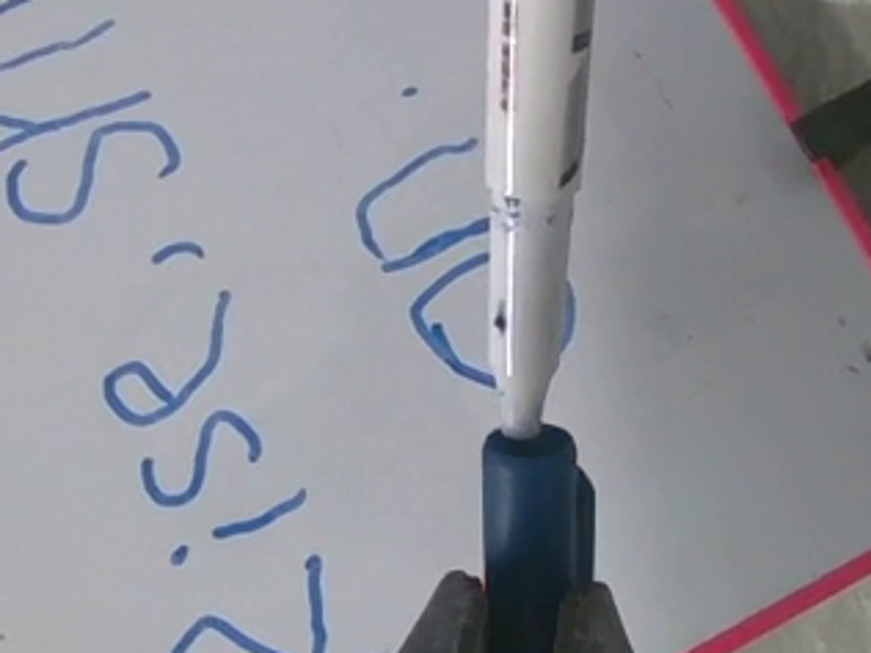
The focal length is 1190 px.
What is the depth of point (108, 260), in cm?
30.8
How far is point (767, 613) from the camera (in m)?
0.312
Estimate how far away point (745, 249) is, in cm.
33.5
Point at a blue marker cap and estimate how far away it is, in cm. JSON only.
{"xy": [530, 480], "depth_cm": 13.3}
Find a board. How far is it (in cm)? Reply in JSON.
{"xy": [12, 61], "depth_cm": 31.7}
